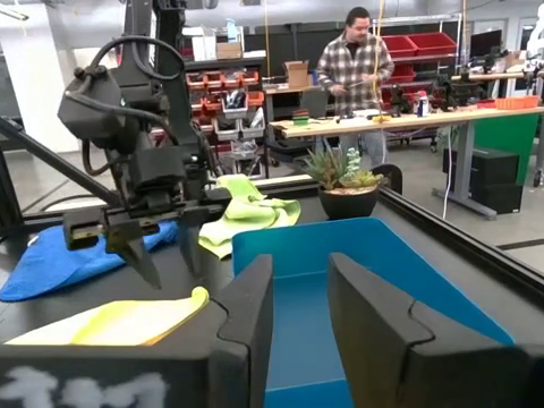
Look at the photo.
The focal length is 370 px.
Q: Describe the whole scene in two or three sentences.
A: A gripper's dark jaws point towards a blue bin on a black work surface, with colourful cloths and a potted plant nearby and another robot arm on the left. Behind it is a workshop with workbenches, shelves of bins and a person standing at a bench.
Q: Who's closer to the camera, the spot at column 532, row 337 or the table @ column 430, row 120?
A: Comparing the spot at column 532, row 337 and the table @ column 430, row 120, the smaller distance from the camera belongs to the spot at column 532, row 337.
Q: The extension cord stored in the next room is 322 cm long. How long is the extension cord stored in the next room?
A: The extension cord is 322 cm long.
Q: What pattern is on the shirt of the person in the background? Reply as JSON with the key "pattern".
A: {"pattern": "plaid"}
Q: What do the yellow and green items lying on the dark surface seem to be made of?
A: Soft cloth or fabric
